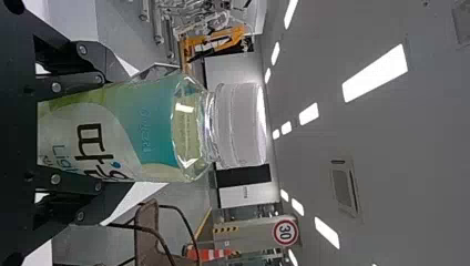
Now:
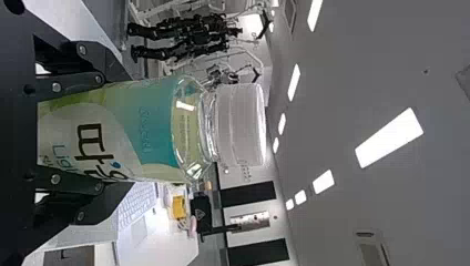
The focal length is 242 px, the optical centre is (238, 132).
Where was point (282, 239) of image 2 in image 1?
[266, 164]
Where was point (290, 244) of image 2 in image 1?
[274, 168]
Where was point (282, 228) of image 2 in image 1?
[266, 155]
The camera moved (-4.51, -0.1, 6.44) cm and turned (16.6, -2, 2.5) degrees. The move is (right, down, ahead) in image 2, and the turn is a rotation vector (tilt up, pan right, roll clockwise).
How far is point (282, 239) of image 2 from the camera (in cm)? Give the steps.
In image 1: (266, 164)
Lens distortion: small
With the camera's turn undone = (266, 164) rotated by (-16.6, 2, -2.5) degrees = (281, 239)
Disparity in x = 281 - 282 = -1 px, too small to triangulate
Depth ≈ 734.4 cm
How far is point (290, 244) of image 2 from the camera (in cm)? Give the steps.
In image 1: (274, 168)
Lens distortion: small
With the camera's turn undone = (274, 168) rotated by (-16.6, 2, -2.5) degrees = (290, 244)
Disparity in x = 290 - 290 = 0 px, too small to triangulate
Depth ≈ 728.0 cm
